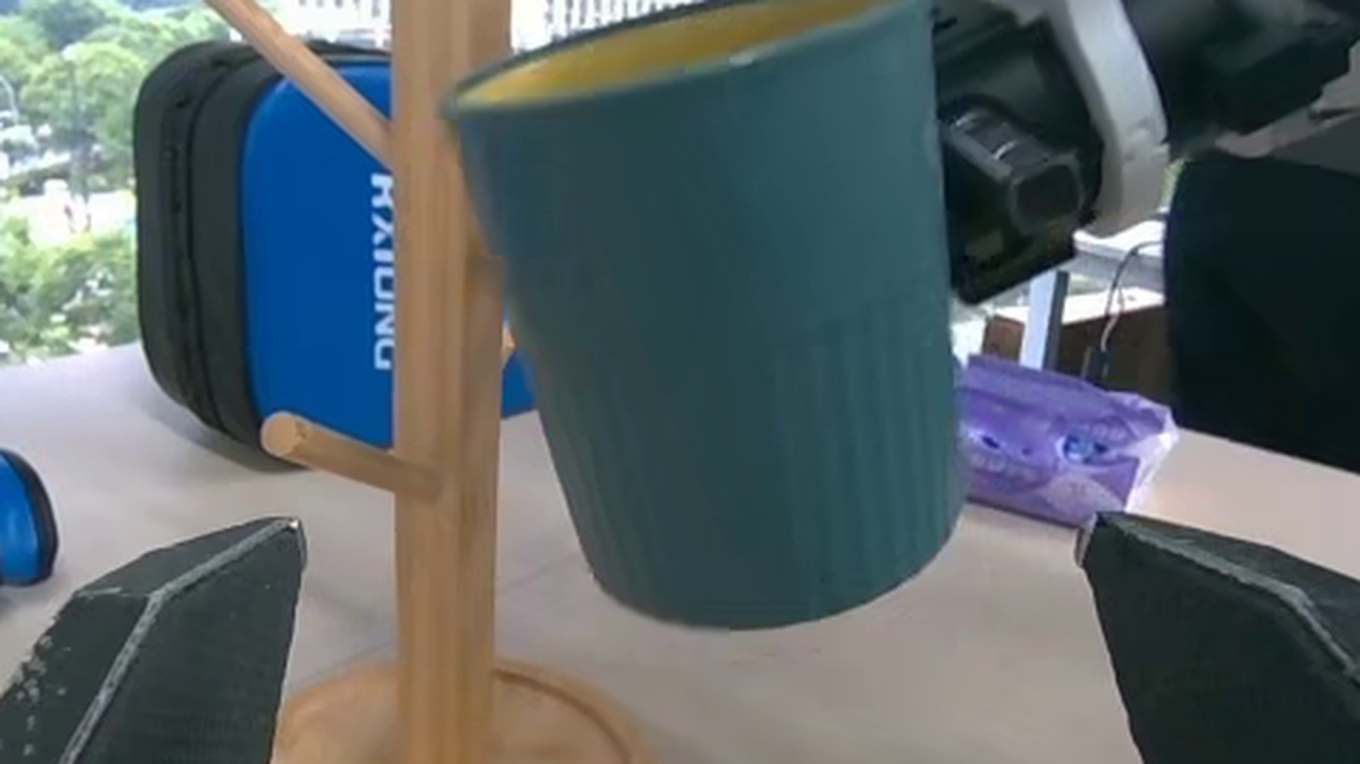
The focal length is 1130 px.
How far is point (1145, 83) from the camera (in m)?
0.247
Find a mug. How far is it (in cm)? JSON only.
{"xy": [702, 183], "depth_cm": 16.7}
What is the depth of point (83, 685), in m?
0.067
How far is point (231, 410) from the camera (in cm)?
52.9
